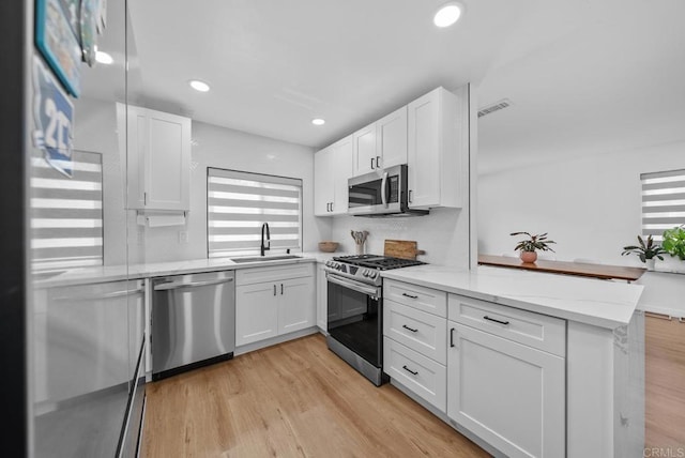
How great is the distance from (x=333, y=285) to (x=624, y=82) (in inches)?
124

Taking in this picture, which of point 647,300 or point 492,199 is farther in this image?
point 492,199

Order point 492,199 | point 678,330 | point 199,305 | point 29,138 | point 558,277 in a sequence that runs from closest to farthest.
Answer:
1. point 29,138
2. point 558,277
3. point 199,305
4. point 678,330
5. point 492,199

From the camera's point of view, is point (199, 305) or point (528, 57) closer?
point (528, 57)

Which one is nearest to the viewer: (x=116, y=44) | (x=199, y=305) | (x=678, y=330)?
(x=116, y=44)

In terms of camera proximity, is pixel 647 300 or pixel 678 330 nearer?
pixel 678 330

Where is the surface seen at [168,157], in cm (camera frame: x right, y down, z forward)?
(-162, -66, 241)

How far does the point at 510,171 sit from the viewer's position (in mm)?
5707

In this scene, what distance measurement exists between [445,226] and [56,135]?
8.27 feet

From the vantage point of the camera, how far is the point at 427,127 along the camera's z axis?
218 centimetres

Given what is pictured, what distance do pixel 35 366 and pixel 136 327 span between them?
101 centimetres

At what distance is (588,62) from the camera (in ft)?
6.47

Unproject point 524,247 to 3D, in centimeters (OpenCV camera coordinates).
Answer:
(280, 29, 397)

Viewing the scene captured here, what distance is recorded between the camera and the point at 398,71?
202cm

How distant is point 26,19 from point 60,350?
406 mm

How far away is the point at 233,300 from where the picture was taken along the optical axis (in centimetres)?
252

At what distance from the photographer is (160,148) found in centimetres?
235

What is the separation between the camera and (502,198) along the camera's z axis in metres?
5.82

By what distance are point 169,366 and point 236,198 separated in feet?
5.99

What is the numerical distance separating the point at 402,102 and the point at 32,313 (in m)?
2.74

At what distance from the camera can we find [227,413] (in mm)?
1822

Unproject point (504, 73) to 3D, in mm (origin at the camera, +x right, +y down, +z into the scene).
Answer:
(1326, -1274, 2117)

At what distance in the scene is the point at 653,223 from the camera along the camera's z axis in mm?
4039
